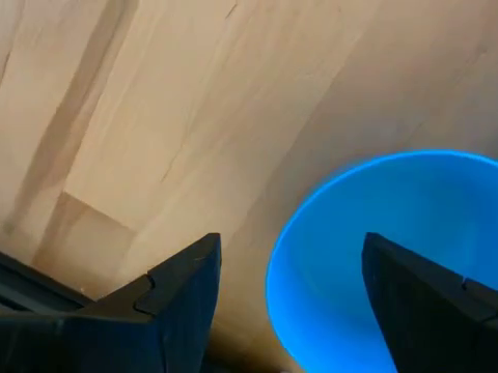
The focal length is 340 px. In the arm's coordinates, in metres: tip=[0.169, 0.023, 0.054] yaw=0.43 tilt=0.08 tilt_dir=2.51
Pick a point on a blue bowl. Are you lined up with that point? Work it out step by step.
Blue bowl: at (446, 201)
Where the gripper would land: (275, 189)
Offset right in the image: about 0.088 m
Offset up in the image: about -0.005 m
Image right, in the arm's axes = (cos(yaw), sin(yaw)) = (cos(0.43), sin(0.43)) = (0.909, 0.417)
Image up, in the arm's axes = (-sin(yaw), cos(yaw)) = (-0.417, 0.909)
Move = offset right * image right + offset up * image up = 0.088 * (0.909, 0.417) + (-0.005) * (-0.417, 0.909) = (0.082, 0.032) m
Target = tip + move = (0.169, 0.023) + (0.082, 0.032) = (0.251, 0.055) m
Length of the move = sqrt(0.082^2 + 0.032^2) = 0.088 m
Lined up (within 0.02 m)? 0.088 >= 0.02, so no
